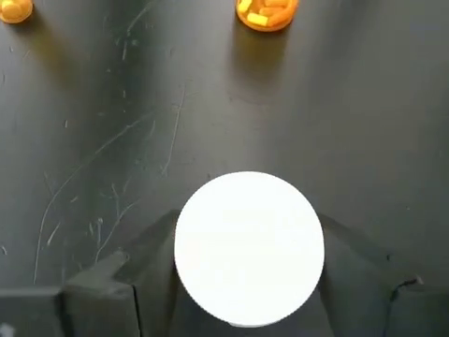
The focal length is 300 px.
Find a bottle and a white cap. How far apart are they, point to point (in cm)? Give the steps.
Bottle: at (266, 14), depth ≈ 17.8 cm
White cap: at (251, 252), depth ≈ 9.4 cm
Difference across the image ≈ 11.9 cm
Depth difference = 17.8 − 9.4 = 8.4 cm
Straight-line distance = √(difference across the image² + depth difference²) = √(11.9² + 8.4²) = 14.6 cm
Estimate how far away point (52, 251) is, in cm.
15.6
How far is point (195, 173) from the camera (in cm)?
16.7
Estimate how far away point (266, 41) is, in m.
0.190
